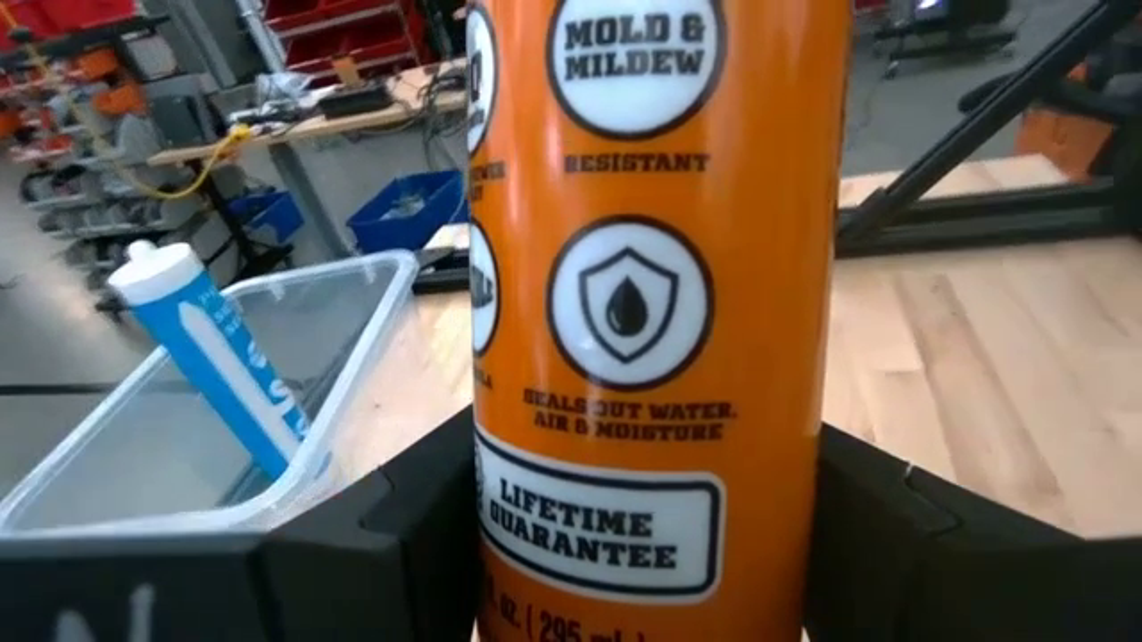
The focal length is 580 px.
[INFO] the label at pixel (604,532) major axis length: 3.1 cm
